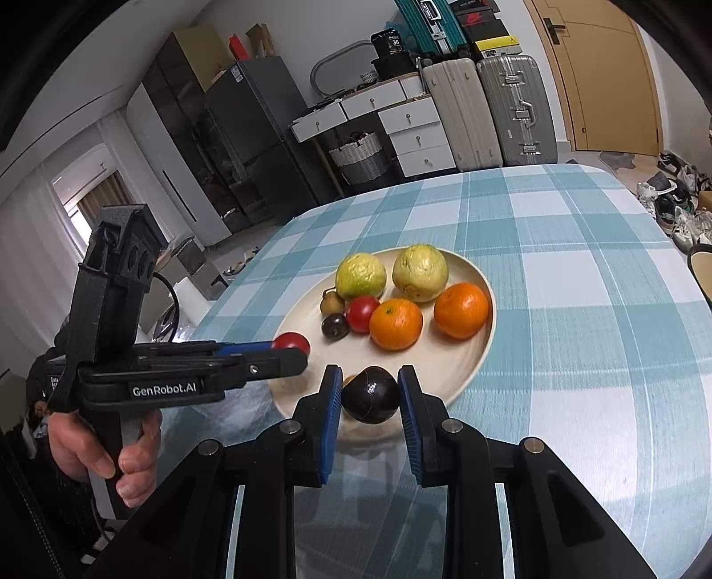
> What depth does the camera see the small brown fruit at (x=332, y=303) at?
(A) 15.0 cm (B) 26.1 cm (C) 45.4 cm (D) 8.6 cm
(B) 26.1 cm
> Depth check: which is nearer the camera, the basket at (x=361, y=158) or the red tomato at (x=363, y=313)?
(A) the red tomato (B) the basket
(A) the red tomato
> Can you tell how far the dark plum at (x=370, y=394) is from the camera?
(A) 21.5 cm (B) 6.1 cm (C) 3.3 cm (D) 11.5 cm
(D) 11.5 cm
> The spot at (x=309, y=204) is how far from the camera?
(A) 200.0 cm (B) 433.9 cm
(A) 200.0 cm
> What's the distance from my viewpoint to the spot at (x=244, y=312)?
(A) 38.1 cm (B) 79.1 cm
(A) 38.1 cm
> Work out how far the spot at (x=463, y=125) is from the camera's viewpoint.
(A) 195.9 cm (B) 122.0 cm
(B) 122.0 cm
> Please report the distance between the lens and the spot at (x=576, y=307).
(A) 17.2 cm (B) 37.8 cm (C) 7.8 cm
(A) 17.2 cm
